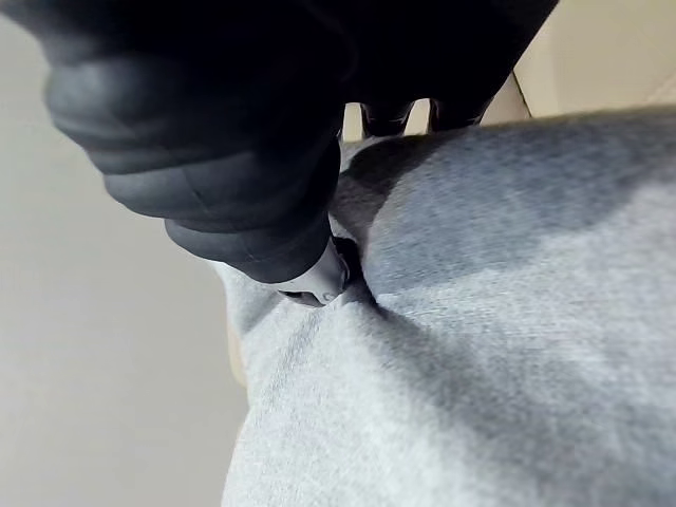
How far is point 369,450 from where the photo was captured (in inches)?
2.94

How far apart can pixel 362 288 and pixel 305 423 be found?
0.042 m

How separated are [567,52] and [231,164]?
40.6 centimetres

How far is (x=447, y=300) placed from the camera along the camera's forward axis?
0.251 feet

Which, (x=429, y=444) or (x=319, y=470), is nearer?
(x=429, y=444)

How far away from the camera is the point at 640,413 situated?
53 mm

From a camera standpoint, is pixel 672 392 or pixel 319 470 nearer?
pixel 672 392

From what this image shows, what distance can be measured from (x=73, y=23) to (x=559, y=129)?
0.330ft

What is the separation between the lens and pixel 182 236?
0.070 meters

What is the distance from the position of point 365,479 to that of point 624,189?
8.7cm

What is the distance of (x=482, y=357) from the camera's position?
7.2 cm

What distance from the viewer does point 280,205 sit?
63 mm

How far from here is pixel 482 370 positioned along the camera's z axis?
0.070 metres

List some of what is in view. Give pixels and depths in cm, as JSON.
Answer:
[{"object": "cushion", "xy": [475, 318], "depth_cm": 7.5}]

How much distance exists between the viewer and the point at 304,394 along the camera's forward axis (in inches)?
3.77

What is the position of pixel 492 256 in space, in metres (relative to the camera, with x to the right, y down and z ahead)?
(0.040, -0.002, 0.078)

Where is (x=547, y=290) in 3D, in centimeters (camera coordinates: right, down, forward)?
(4.9, 0.6, 7.2)
